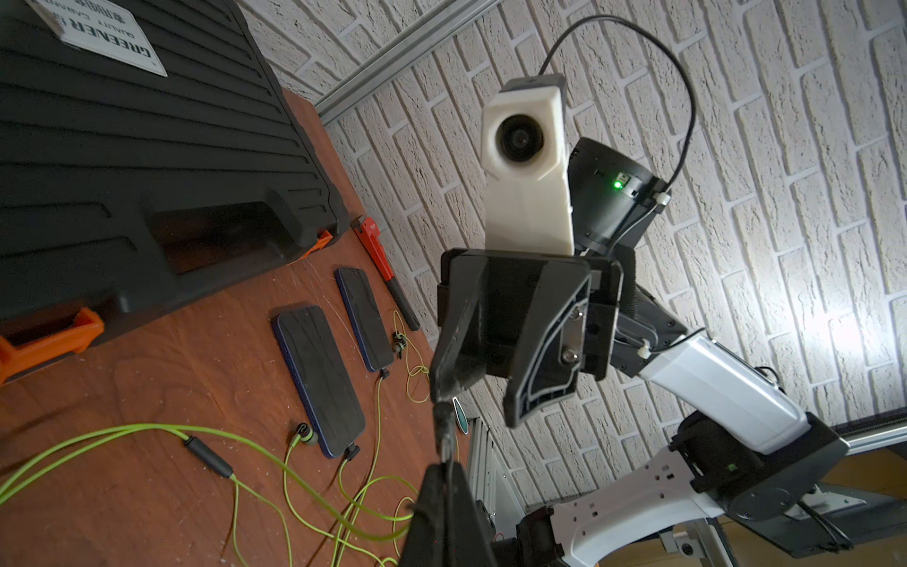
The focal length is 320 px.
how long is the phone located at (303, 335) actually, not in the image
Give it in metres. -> Approx. 0.145 m.
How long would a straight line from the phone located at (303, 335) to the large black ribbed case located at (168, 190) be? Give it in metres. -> Approx. 0.180 m.
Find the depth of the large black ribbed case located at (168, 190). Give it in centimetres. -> Approx. 18.2 cm.
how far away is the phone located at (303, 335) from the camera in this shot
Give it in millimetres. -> Approx. 333 mm.
